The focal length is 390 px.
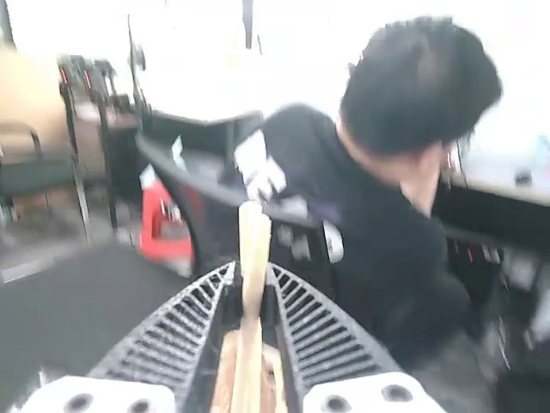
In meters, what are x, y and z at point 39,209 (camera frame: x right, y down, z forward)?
(-1.201, 0.044, 2.036)

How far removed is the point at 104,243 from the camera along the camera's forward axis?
2.329 feet

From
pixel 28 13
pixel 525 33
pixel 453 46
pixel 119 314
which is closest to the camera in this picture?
pixel 453 46

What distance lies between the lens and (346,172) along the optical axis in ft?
1.821

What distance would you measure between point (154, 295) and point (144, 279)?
4.5 cm

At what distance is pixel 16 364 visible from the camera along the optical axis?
0.467 metres

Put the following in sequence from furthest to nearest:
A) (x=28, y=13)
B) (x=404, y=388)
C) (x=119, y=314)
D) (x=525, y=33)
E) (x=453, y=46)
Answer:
(x=28, y=13) → (x=525, y=33) → (x=119, y=314) → (x=453, y=46) → (x=404, y=388)

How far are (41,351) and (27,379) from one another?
0.042 metres

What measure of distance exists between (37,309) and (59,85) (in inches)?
67.07

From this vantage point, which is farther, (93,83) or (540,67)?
(93,83)

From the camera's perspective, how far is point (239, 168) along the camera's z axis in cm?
63.7

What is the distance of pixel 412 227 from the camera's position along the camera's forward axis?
0.566m

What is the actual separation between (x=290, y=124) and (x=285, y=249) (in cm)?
19.2

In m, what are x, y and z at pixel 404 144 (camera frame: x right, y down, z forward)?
(0.165, -0.069, 0.483)

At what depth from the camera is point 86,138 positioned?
6.763 ft

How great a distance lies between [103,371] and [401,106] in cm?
44.7

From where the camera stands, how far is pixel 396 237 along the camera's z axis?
0.564 meters

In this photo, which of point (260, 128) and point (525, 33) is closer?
point (260, 128)

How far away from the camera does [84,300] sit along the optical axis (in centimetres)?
57.6

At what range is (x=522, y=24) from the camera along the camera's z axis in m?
1.177

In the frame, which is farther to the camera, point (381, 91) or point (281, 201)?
point (281, 201)

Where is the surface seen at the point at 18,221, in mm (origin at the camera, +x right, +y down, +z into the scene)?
(-1238, 101, 1926)

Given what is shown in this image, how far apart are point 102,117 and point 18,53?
45.7cm
